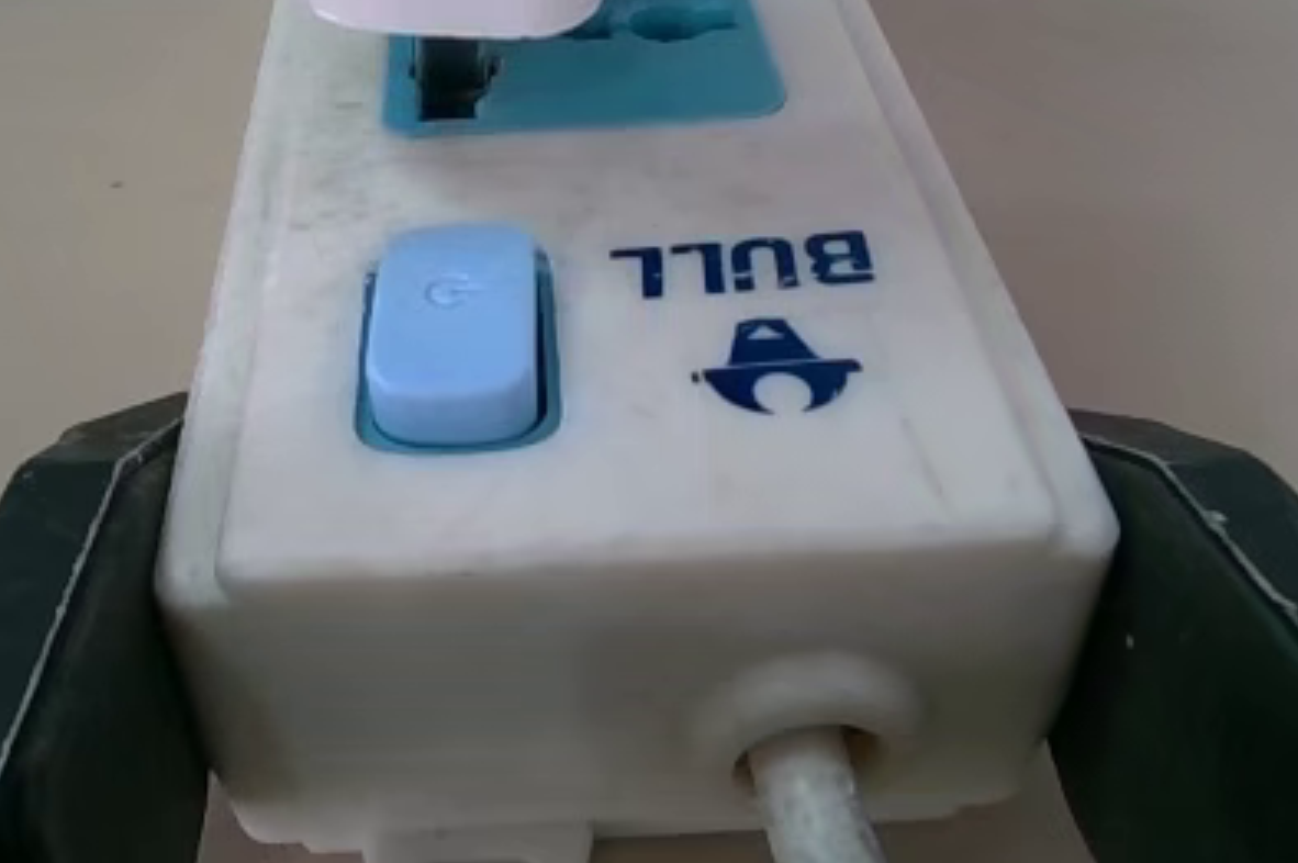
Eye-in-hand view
What is the camera-relative position of the blue switch, in inches, with the axes x forward, y left, z up? -> [3.0, 0.1, -0.1]
so where's the white charger relative to the camera? x, y, z please, in inches, axes x forward, y left, z up. -> [2.9, -0.2, -0.4]
